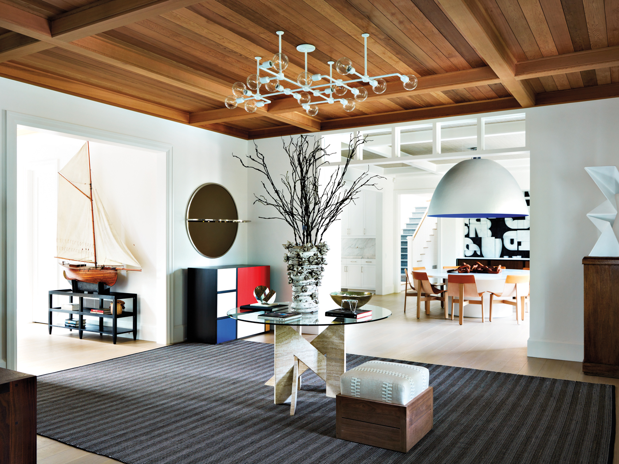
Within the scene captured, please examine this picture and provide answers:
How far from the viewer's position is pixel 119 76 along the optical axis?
4616 millimetres

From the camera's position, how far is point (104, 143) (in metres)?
5.25

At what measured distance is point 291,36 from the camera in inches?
145

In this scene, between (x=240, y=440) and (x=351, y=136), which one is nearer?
(x=240, y=440)

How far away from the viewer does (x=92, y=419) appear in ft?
11.2

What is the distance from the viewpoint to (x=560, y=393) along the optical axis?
3948 millimetres

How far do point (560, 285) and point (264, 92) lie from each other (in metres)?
3.62

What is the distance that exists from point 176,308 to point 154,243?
2.71 ft

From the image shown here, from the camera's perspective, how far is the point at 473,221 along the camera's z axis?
1131 centimetres

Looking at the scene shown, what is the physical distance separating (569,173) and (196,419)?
165 inches

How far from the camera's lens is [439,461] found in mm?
2760

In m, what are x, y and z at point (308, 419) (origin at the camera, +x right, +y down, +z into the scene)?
(-0.01, 1.27, 3.38)

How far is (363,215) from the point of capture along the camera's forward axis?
11376mm

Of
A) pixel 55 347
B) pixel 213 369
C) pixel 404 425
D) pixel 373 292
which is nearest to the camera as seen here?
pixel 404 425

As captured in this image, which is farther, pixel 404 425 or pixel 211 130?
pixel 211 130

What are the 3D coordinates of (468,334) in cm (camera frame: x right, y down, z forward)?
(208, 134, 652)

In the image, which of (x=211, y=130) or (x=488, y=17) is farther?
(x=211, y=130)

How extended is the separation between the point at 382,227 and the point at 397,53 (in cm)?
686

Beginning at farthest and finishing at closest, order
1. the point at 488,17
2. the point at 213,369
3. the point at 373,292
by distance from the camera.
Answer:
the point at 373,292, the point at 213,369, the point at 488,17

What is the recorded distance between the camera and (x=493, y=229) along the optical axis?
1109cm

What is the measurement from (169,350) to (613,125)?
5114 mm

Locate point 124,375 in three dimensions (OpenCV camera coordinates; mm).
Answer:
(-1667, 1286, 4502)

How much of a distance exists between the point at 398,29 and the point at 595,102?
256 cm
